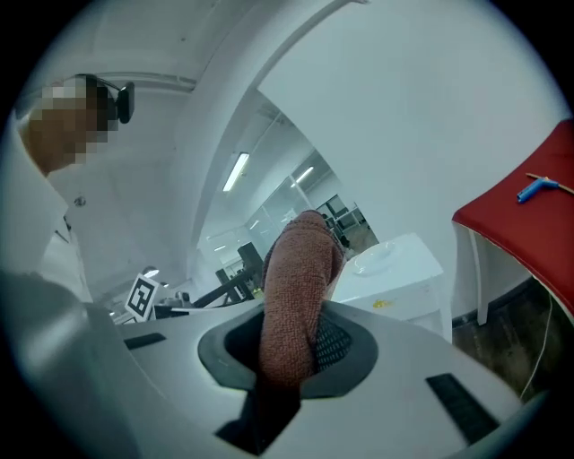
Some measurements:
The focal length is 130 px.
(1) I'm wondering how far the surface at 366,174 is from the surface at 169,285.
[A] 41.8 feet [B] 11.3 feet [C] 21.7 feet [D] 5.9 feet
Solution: C
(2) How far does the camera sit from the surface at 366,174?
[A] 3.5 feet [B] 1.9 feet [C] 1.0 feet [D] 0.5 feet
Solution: B
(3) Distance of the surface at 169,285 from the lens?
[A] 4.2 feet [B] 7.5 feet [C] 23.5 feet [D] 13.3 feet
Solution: D
